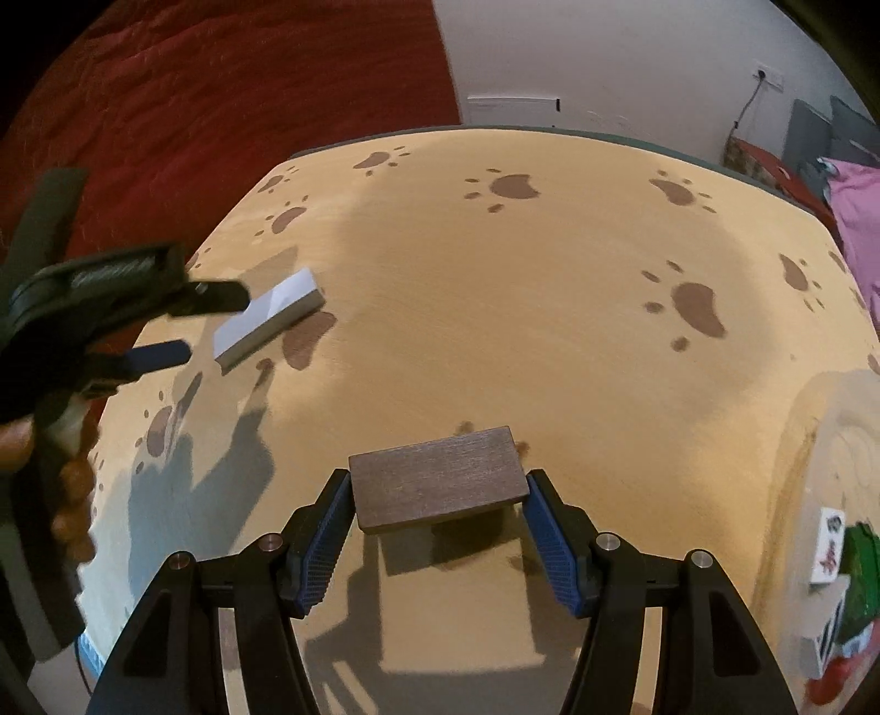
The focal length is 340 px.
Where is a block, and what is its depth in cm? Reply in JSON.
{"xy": [450, 477], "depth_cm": 11.1}
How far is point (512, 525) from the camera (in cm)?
13.3
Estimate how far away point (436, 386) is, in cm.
16.9
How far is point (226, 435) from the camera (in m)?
0.183
